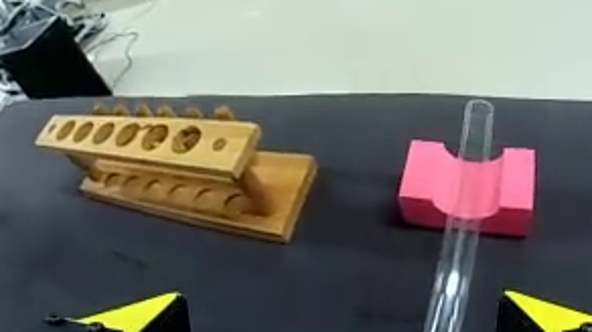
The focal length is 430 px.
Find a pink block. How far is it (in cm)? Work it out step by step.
Pixel: (499, 185)
Edge pixels: (402, 183), (533, 194)
Apparent span = sqrt((533 - 402)**2 + (194 - 183)**2) = 131 px
Physical span ~ 7.7 cm
Depth = focal length * physical span / apparent span = 430 * 7.7 / 131 = 25.3 cm
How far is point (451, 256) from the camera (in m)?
0.248
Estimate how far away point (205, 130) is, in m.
0.253
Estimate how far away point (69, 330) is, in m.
0.067
